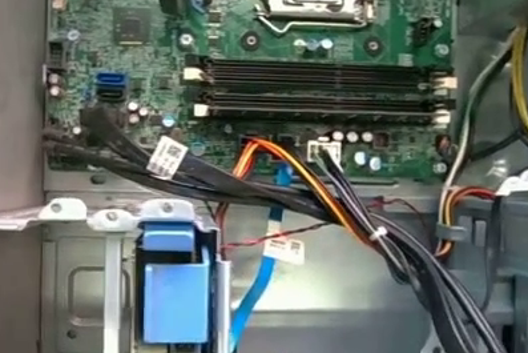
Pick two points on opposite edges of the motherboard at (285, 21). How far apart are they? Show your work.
Physical size ≈ 24.4 cm
Edges: (49, 21), (452, 21)
Apparent size = 452 - 49 = 403 px
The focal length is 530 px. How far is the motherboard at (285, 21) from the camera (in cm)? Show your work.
Depth = focal length × physical size / apparent size = 530 × 24.4 / 403 = 32.1 cm
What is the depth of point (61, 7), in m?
0.303
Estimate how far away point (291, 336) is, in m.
0.336
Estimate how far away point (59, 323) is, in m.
0.322
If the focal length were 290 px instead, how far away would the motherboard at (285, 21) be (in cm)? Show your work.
Depth = focal length × physical size / apparent size = 290 × 24.4 / 403 = 17.6 cm
